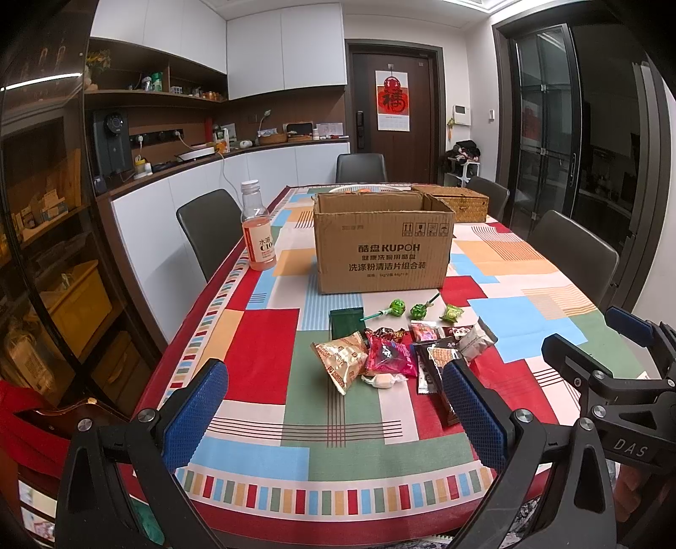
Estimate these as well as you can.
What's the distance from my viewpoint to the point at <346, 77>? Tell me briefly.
Approximately 1.604 m.
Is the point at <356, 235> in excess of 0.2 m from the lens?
yes
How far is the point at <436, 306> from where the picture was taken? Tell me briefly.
Depth: 0.423 m.
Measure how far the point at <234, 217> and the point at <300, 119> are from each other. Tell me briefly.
Close to 1.598 m.
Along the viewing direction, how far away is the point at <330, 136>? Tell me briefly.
2.068 m, roughly.
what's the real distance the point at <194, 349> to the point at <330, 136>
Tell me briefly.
The distance is about 2.256 m.
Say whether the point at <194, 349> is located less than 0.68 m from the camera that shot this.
yes
